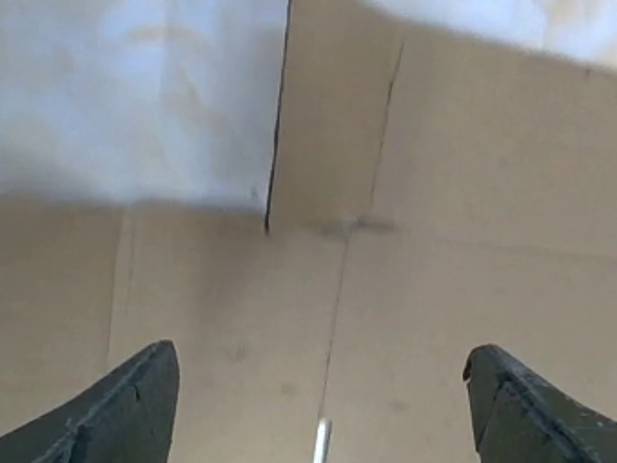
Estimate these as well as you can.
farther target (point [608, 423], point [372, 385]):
point [372, 385]
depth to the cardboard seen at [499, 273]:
9 inches
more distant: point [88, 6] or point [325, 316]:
point [325, 316]
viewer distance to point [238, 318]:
8 inches
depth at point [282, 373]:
8 inches
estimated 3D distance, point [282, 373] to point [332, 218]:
2 inches
